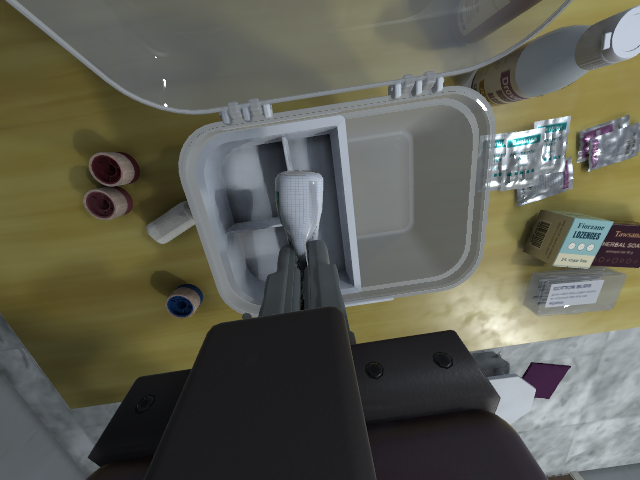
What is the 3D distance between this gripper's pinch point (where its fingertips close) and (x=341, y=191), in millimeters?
69

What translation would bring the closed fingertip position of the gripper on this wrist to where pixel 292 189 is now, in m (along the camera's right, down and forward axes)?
(-0.006, -0.040, -0.028)

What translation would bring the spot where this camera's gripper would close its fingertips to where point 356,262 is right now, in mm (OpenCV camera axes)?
(41, 6, 52)

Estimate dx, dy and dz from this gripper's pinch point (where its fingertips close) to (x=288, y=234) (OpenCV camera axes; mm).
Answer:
(-10, -17, -8)

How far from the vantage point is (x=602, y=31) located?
14.1 cm

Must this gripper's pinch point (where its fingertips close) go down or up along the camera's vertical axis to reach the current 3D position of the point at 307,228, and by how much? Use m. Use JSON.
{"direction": "up", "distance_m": 0.020}

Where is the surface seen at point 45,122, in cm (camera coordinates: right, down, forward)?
(-28.3, -12.1, 24.9)

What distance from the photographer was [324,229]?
0.748ft

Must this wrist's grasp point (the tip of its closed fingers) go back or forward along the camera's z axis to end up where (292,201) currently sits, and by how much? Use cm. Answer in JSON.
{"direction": "back", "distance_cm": 2.6}

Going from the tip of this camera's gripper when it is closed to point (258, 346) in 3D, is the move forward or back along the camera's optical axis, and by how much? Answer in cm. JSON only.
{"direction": "back", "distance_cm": 11.0}

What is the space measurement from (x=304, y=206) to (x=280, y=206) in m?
0.014

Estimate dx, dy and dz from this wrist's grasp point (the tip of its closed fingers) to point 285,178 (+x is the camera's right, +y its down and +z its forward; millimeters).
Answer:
(-9, -46, -29)

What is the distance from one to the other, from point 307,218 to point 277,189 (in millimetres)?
23

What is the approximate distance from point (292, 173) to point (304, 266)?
5.4cm

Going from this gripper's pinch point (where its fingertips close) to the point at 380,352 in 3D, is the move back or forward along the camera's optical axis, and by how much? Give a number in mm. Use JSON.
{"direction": "back", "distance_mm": 91}

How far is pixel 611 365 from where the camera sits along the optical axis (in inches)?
56.02

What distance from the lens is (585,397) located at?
1511 millimetres

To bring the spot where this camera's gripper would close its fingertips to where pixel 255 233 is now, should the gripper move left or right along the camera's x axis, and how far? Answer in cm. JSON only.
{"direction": "left", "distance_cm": 5.1}

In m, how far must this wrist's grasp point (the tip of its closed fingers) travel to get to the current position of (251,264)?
0.099

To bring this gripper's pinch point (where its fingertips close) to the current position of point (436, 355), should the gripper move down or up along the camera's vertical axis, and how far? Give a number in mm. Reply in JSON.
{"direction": "down", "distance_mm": 17}
